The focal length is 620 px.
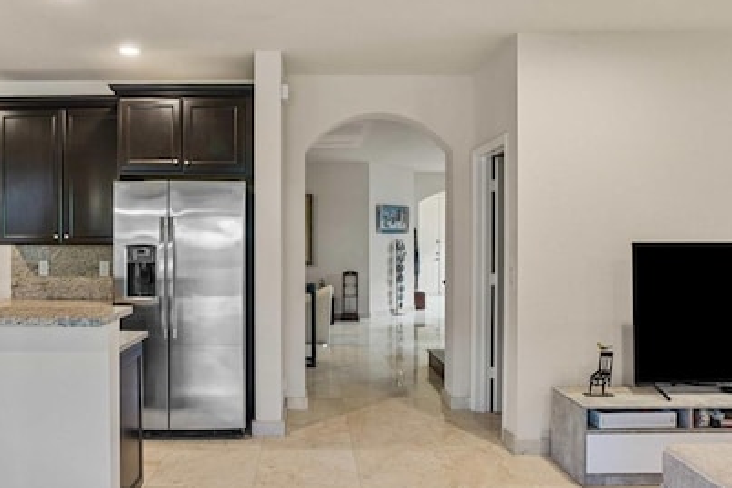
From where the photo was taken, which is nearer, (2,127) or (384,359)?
(2,127)

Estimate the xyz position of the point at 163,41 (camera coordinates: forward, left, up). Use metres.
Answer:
(3.91, 1.31, 1.31)

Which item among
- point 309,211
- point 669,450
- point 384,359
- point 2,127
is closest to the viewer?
point 669,450

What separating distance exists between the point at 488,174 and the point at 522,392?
1665 millimetres

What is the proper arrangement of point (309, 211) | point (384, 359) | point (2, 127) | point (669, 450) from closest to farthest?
point (669, 450) < point (2, 127) < point (384, 359) < point (309, 211)

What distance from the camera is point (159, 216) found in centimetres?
409

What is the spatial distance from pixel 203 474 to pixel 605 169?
306cm

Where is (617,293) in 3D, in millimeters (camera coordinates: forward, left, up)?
(4054, -1557, -309)

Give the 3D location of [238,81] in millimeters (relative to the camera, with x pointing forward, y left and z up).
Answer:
(4669, 980, 1238)

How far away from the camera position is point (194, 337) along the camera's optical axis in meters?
4.13

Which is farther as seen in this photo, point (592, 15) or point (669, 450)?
point (592, 15)

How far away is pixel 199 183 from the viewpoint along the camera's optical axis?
4094 mm

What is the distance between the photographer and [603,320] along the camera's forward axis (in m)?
4.05

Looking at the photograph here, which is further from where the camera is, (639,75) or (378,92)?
(378,92)

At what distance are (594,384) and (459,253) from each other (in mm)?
1526

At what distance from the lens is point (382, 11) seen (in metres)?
3.50

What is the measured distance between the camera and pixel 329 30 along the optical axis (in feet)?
12.4

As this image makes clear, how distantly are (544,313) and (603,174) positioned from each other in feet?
3.06

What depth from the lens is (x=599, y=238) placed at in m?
4.04

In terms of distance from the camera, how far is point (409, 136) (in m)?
8.26

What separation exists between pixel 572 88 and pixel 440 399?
2745 millimetres

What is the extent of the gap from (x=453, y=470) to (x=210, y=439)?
5.36ft

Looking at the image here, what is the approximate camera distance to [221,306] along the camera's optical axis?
4.15 meters
